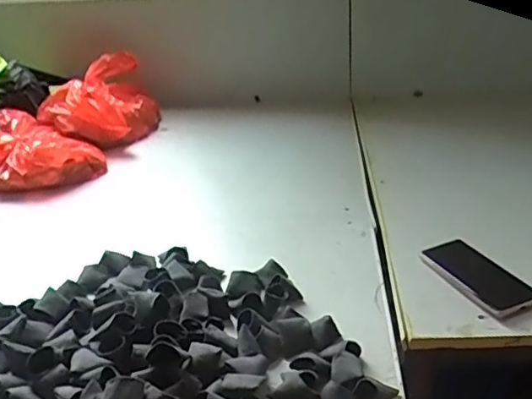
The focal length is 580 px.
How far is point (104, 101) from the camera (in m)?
1.097
